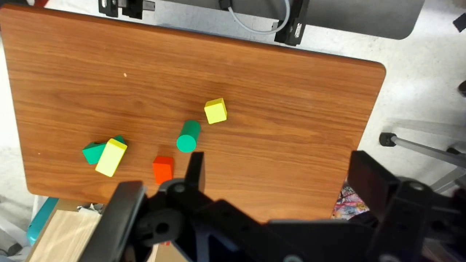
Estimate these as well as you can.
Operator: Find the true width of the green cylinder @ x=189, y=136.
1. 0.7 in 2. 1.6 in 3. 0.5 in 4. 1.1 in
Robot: 4
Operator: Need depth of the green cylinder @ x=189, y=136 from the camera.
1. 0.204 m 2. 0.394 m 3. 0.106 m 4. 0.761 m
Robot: 2
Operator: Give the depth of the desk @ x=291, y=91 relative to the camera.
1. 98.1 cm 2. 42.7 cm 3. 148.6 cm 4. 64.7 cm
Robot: 2
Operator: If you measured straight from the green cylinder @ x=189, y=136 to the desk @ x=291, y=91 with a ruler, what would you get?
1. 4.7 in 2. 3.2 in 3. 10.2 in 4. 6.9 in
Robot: 4
